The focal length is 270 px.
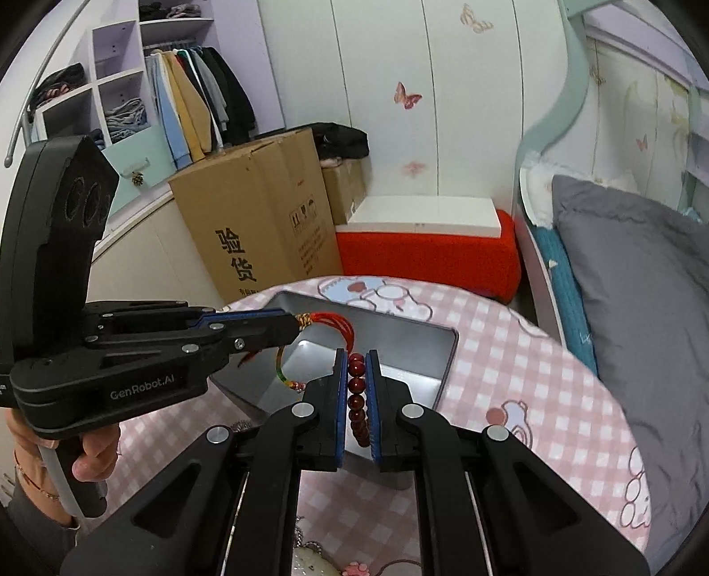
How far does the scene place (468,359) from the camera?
0.691 ft

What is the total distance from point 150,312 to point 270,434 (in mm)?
107

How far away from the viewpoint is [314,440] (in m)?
0.069

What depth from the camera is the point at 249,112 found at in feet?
3.398

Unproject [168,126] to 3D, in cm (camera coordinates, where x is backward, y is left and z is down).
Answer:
(-73.6, 71.0, -61.8)

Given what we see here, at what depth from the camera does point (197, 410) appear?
8.23 inches

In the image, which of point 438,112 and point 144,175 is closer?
point 144,175

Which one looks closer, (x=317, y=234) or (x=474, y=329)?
(x=474, y=329)

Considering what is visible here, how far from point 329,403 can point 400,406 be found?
0.075 ft

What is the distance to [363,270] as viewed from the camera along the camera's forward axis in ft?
3.920

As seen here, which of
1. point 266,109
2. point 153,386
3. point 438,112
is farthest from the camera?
point 266,109

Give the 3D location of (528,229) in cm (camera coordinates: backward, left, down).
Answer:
(-88.4, -66.1, -22.5)

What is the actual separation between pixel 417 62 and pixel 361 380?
1245mm

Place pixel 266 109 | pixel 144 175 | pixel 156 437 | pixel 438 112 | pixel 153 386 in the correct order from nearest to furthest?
1. pixel 153 386
2. pixel 156 437
3. pixel 144 175
4. pixel 438 112
5. pixel 266 109

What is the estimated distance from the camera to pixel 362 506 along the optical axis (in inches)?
5.43

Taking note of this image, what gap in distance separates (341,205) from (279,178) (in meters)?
0.397

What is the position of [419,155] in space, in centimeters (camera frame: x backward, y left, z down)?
(-113.1, -29.5, -60.4)

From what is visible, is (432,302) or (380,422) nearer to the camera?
(380,422)

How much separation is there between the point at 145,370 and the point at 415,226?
105.9cm

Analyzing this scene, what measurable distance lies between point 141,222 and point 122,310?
87.5cm

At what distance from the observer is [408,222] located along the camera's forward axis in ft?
3.434

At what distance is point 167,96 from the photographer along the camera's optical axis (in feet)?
2.211

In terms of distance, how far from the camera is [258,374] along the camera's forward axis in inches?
8.10
